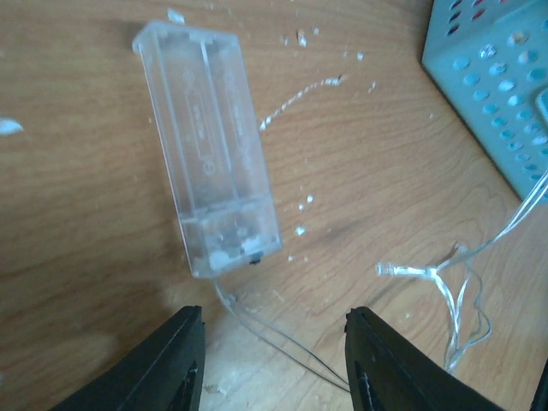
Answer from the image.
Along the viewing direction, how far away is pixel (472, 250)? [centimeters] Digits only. 23.2
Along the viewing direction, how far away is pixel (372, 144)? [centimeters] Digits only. 18.0
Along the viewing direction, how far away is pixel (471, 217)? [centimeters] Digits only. 24.1
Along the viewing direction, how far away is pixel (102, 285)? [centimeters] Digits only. 9.1
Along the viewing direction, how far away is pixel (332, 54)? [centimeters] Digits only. 17.2
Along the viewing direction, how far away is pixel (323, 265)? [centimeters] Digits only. 14.3
